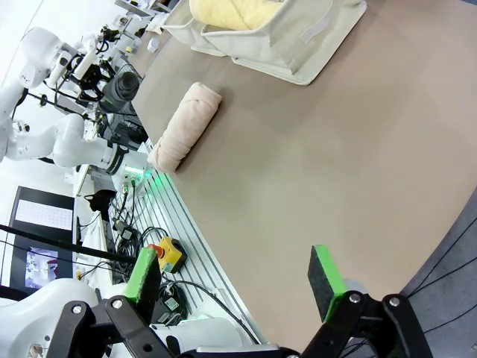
From this photo, how wide is the cream towel at (196,111)? 0.075 metres
When you look at this photo, can you tell me which of the two, the cream towel at (196,111) or the yellow towel at (227,14), is positioned farther away from the camera that took it? The cream towel
Please estimate the real-world length of the cream towel at (196,111), taking its longest visible dimension. 0.212 metres
